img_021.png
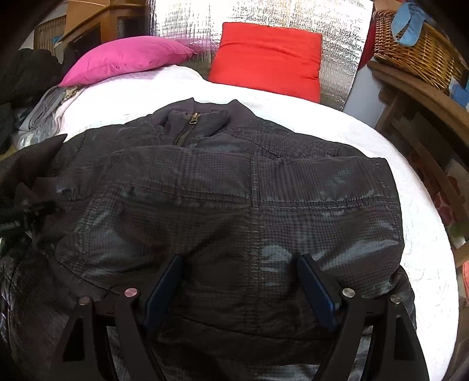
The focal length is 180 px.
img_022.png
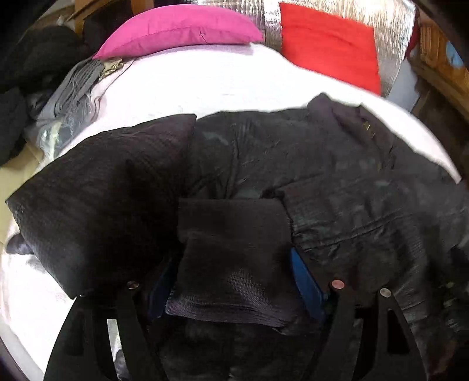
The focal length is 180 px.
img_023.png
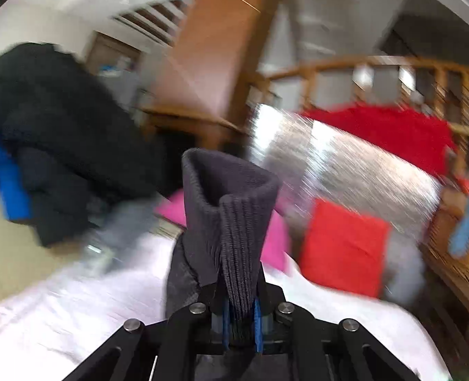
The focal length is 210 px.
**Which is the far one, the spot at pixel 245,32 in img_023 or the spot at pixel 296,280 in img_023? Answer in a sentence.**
Between the spot at pixel 245,32 in img_023 and the spot at pixel 296,280 in img_023, the greater distance from the camera belongs to the spot at pixel 245,32 in img_023.

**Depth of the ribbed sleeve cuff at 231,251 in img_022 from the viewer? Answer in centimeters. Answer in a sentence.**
The z-distance from the camera to the ribbed sleeve cuff at 231,251 in img_022 is 10.9 cm.

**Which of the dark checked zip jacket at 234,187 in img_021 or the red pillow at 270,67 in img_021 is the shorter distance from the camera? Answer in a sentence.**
Between the dark checked zip jacket at 234,187 in img_021 and the red pillow at 270,67 in img_021, the one that comes first in depth is the dark checked zip jacket.

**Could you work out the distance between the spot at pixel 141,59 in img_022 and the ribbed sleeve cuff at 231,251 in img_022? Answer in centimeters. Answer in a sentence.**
Going straight from the spot at pixel 141,59 in img_022 to the ribbed sleeve cuff at 231,251 in img_022 covers 48.2 cm.

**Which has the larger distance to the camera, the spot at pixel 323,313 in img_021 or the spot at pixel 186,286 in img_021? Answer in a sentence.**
Of the spot at pixel 323,313 in img_021 and the spot at pixel 186,286 in img_021, the one with the larger depth is the spot at pixel 186,286 in img_021.

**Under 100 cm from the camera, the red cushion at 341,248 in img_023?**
Yes.

